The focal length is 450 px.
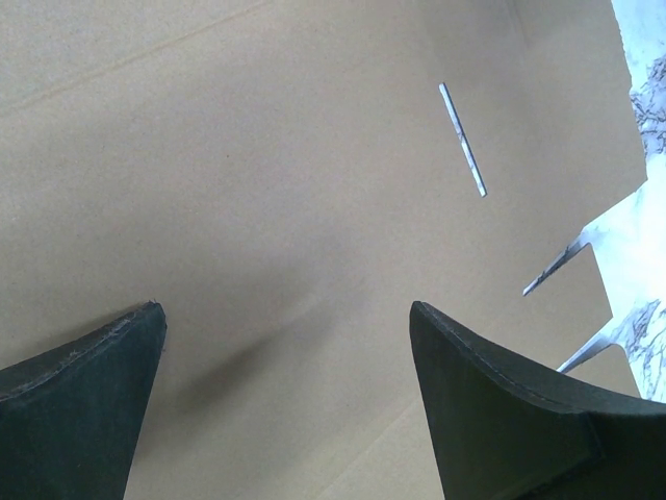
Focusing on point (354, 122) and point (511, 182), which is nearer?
point (354, 122)

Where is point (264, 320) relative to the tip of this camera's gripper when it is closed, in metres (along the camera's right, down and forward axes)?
(-0.010, 0.006, 0.023)

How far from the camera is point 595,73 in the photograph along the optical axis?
27.9 centimetres

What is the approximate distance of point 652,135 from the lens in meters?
0.318

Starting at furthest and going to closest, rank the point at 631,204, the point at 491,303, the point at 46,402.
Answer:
the point at 631,204, the point at 491,303, the point at 46,402

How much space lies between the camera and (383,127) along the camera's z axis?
0.648 ft

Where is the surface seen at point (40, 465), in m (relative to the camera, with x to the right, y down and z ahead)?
(-0.053, 0.039, 0.077)

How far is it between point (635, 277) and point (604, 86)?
128mm

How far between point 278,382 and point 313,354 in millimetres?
18

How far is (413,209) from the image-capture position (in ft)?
0.683

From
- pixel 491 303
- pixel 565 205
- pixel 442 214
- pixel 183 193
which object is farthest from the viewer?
pixel 565 205

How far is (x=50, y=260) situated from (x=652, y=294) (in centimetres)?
37.0

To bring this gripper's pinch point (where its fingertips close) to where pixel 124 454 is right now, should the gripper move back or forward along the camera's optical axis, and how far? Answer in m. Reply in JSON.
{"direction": "back", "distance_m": 0.034}

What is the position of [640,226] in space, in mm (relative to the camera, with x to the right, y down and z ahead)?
(207, -16, 315)

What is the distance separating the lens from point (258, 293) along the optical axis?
6.67 inches

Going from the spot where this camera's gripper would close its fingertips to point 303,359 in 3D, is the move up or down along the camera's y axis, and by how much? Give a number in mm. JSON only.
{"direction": "down", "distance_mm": 24}

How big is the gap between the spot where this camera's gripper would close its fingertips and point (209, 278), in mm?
32

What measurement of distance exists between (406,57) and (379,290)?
0.339 ft

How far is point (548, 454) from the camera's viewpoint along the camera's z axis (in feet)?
0.222

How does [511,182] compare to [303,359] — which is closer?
[303,359]

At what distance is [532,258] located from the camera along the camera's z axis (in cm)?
25.6

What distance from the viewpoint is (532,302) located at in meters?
0.257

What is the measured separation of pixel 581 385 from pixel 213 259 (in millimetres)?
118

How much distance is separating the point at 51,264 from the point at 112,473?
6.5cm

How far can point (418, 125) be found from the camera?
20.8 centimetres

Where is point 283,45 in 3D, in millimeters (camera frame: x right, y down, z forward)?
(-19, -78, 171)

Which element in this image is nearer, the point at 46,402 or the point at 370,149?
the point at 46,402
